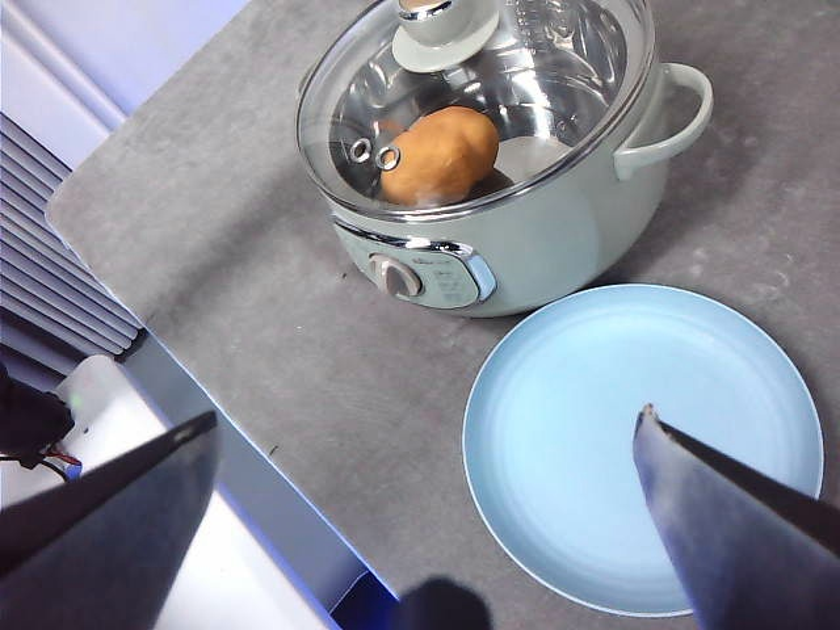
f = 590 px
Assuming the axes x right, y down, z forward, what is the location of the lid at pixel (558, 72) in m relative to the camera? (0.096, -0.181, 0.448)
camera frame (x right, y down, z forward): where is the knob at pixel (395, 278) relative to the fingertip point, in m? (-0.023, -0.048, 0.254)
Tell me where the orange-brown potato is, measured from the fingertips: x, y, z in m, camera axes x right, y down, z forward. (0.014, -0.140, 0.272)
